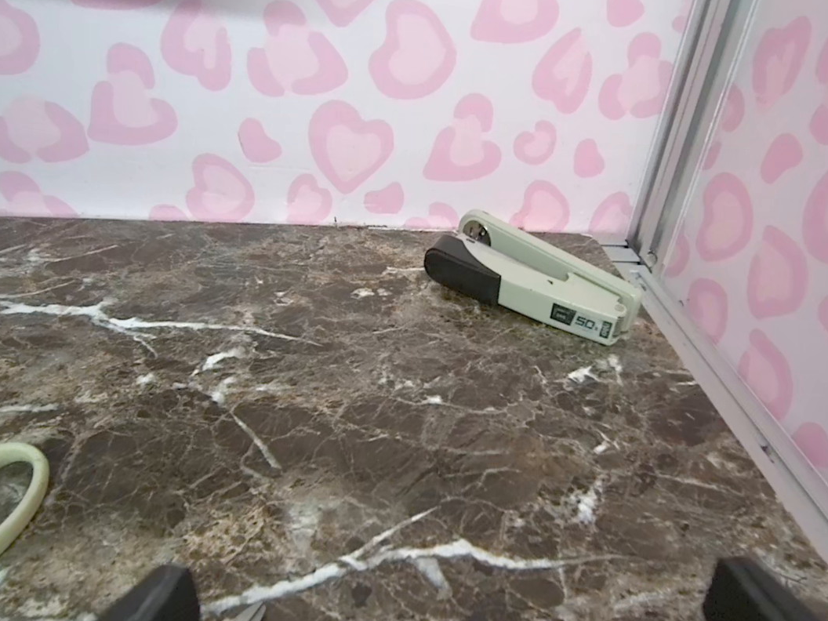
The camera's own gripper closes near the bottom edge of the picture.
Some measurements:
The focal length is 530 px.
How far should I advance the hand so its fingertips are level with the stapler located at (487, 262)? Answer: around 28.3 centimeters
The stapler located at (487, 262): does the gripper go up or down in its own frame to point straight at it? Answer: down
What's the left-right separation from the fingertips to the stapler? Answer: right 2.9 centimeters
